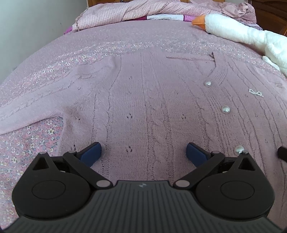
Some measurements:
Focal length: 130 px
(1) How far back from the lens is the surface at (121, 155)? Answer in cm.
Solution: 14.2 centimeters
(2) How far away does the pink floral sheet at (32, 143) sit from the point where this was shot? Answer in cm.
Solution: 15.3 centimeters
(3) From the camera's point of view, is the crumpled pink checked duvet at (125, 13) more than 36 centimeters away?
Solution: yes
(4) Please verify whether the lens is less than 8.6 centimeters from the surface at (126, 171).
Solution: no
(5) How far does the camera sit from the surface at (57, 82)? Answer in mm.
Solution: 268 millimeters
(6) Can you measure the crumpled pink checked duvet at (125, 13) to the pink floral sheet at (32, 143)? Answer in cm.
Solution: 102.2 centimeters
